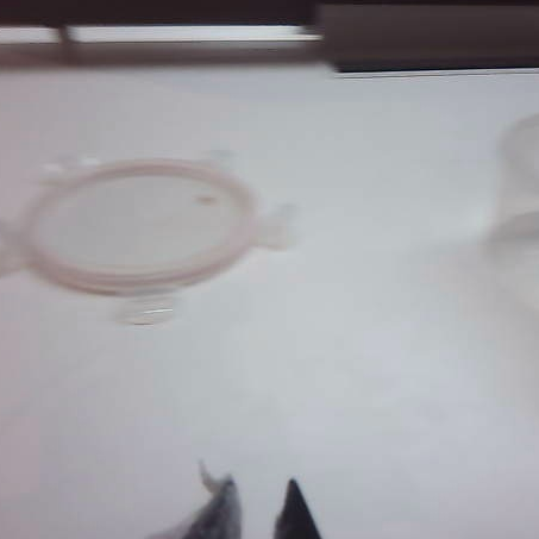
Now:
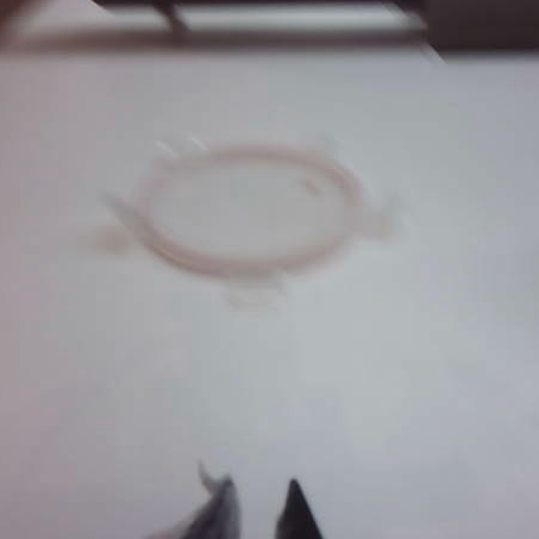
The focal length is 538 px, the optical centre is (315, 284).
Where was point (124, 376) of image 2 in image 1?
[4, 404]
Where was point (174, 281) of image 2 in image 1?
[61, 302]
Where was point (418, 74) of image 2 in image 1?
[314, 89]
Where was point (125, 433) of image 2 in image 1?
[5, 462]
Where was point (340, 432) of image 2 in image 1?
[232, 439]
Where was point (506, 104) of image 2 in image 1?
[396, 116]
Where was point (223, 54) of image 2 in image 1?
[118, 72]
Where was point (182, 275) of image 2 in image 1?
[70, 296]
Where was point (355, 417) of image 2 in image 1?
[247, 423]
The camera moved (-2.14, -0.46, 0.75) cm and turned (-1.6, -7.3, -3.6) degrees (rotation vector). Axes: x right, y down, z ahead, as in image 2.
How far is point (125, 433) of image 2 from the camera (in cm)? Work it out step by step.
Same point in image 1: (5, 462)
Lens distortion: small
With the camera's turn undone = (5, 462) rotated by (1.6, 7.3, 3.6) degrees = (83, 419)
Disparity in x = 83 - 125 = -42 px
Pixels from centre = 83 - 315 = -232 px
Depth = (focal length × move right - pixels from centre × move ahead) / disparity = (538 × (-2.14) - (-232) × 0.75) / (-42) = (-1151.32 - (-174)) / (-42) = -977.32 / (-42) = 23.3 cm
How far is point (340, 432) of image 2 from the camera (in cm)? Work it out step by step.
Same point in image 1: (232, 439)
Lens distortion: small
With the camera's turn undone = (232, 439) rotated by (1.6, 7.3, 3.6) degrees = (293, 418)
Disparity in x = 293 - 340 = -47 px
Pixels from centre = 293 - 315 = -22 px
Depth = (focal length × move right - pixels from centre × move ahead) / disparity = (538 × (-2.14) - (-22) × 0.75) / (-47) = (-1151.32 - (-16.5)) / (-47) = -1134.82 / (-47) = 24.1 cm
